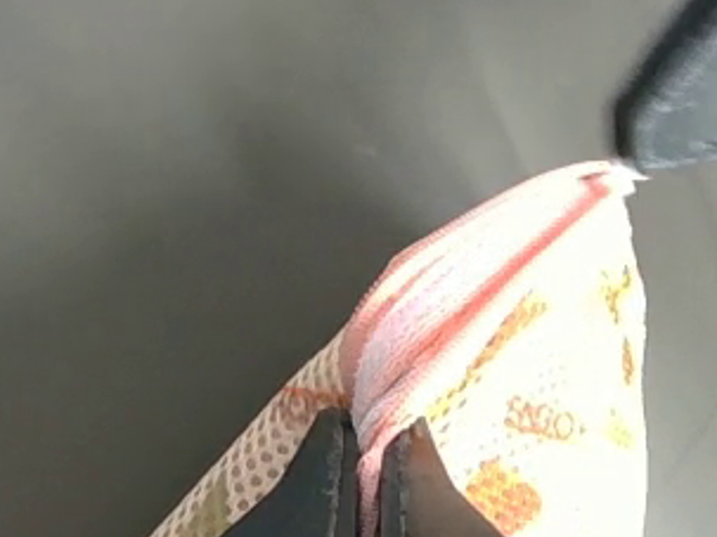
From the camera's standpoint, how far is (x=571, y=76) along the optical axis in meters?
0.29

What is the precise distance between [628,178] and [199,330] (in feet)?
0.32

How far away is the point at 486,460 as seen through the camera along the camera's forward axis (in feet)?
0.50

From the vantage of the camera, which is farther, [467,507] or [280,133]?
[280,133]

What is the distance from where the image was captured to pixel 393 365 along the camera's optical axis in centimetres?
13.5

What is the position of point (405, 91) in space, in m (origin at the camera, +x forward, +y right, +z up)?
(0.246, 0.012, 0.046)

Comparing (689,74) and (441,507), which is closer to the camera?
(441,507)

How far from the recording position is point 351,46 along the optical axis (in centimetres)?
23.5

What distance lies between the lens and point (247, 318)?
0.21 meters

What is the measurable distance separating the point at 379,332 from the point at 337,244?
0.10 metres

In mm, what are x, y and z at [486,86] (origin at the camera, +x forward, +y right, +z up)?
(265, 36, 52)

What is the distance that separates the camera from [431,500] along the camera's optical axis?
10.2cm

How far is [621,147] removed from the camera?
0.18 m

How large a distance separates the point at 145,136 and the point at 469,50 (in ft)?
0.34

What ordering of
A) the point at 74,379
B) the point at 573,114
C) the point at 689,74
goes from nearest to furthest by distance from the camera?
the point at 689,74
the point at 74,379
the point at 573,114

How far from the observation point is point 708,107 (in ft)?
0.56

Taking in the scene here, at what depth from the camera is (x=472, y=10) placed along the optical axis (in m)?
0.26

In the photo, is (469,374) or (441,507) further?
(469,374)

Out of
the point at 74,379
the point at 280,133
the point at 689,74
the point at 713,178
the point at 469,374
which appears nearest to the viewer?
the point at 469,374

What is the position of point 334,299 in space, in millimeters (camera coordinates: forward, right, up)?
(232, -6, -8)

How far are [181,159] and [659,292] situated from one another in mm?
190

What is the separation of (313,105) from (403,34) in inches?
1.42

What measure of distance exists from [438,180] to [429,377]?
0.416ft
